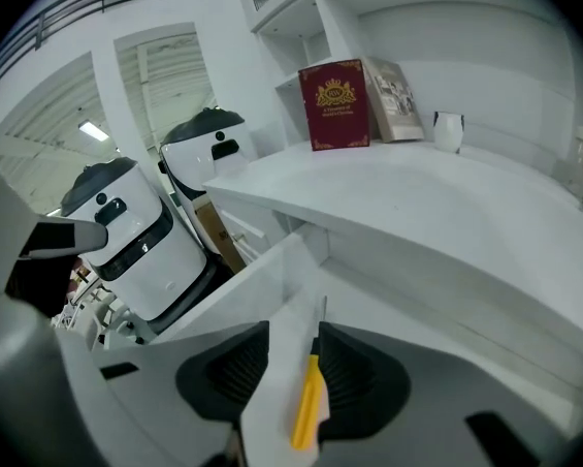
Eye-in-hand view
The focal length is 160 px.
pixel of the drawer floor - (276, 343)
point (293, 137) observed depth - 0.605 metres
